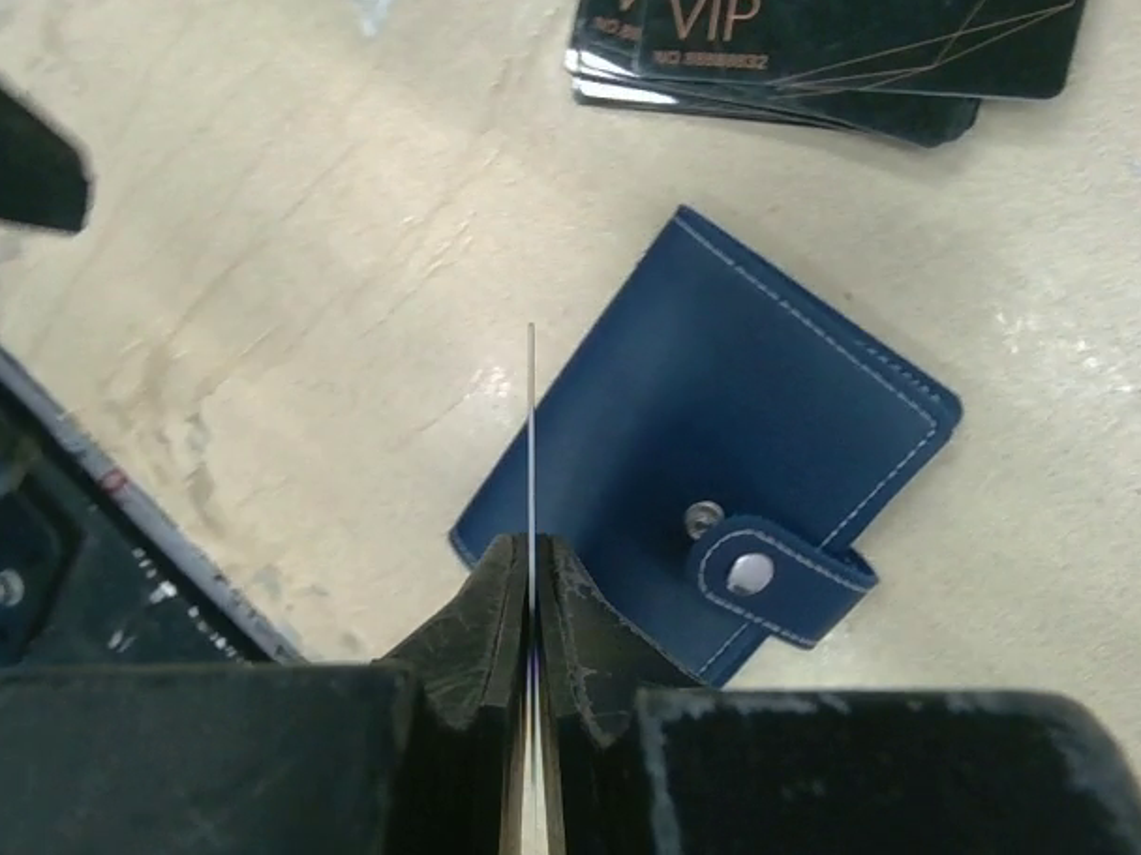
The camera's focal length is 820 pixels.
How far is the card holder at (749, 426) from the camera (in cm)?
18.6
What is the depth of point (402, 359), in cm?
23.2
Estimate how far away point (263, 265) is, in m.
0.248
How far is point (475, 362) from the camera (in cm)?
22.3
